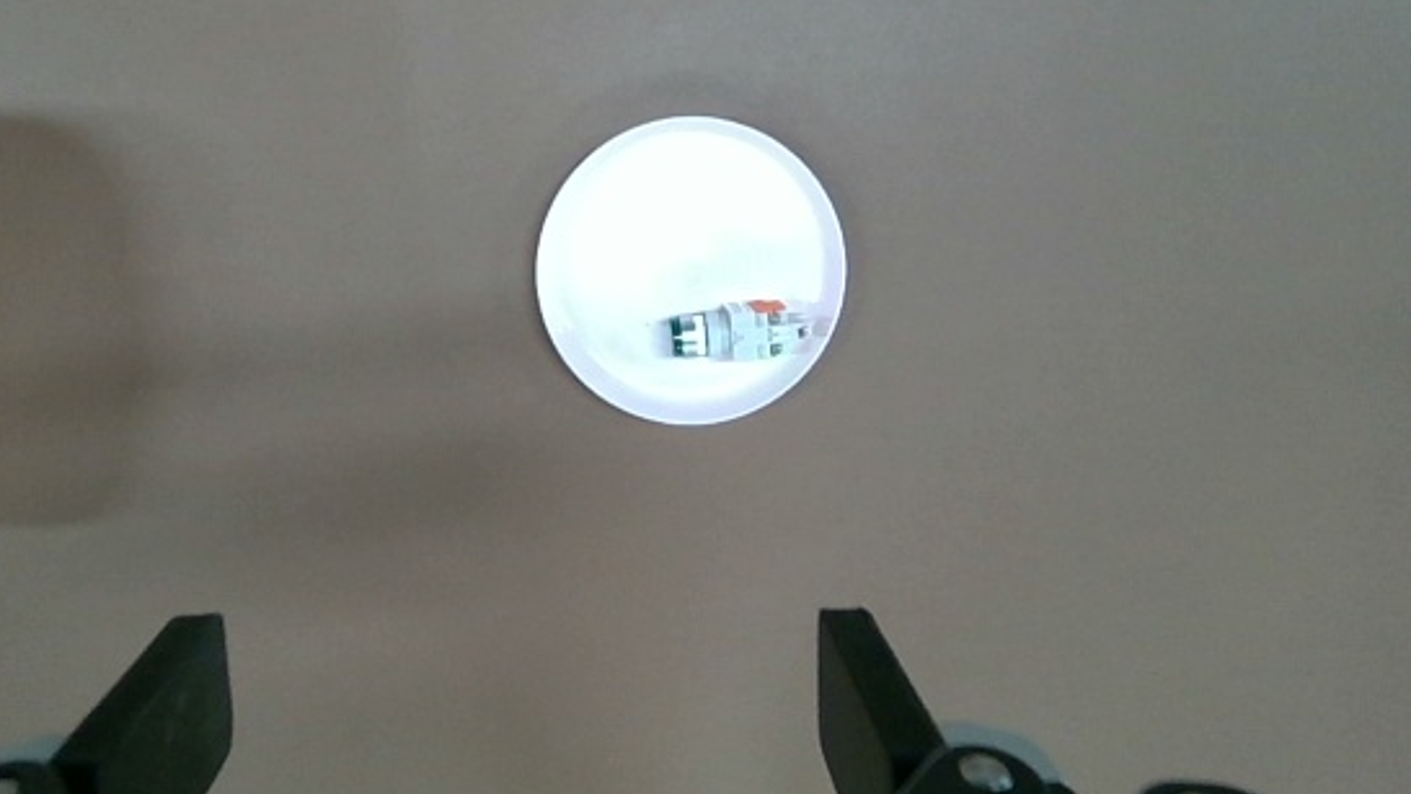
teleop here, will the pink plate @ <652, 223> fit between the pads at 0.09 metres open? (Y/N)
N
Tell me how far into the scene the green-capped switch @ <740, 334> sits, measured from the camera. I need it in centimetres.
58.1 centimetres
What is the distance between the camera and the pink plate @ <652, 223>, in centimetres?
60.7 centimetres
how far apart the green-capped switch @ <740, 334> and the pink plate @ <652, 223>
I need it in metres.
0.086 metres
